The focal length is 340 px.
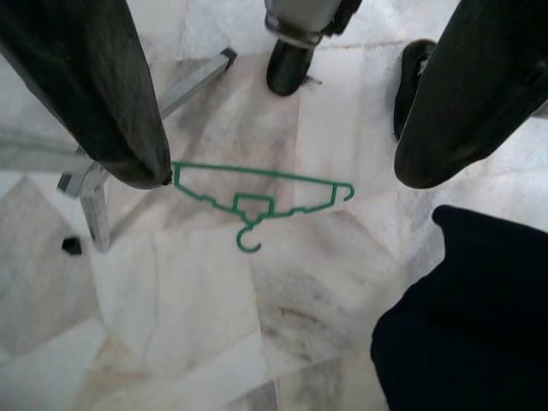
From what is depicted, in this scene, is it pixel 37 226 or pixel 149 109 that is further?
pixel 37 226

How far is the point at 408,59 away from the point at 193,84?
14.54 inches

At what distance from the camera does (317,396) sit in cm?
70.9

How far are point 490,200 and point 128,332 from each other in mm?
756

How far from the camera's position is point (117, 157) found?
7.2cm

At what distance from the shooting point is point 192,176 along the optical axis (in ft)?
2.038

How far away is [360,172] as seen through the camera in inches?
25.01

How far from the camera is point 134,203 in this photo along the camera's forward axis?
2.047 feet

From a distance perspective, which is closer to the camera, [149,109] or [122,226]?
[149,109]

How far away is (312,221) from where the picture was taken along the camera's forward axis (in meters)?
0.647

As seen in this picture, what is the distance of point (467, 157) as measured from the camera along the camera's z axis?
0.255 ft

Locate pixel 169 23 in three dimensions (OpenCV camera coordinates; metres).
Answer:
(-0.178, -0.320, 0.573)

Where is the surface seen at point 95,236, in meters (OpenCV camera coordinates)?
(-0.301, 0.042, 0.571)

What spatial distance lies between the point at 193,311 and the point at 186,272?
3.15 inches

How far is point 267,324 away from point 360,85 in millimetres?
486

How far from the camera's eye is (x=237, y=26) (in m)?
0.582
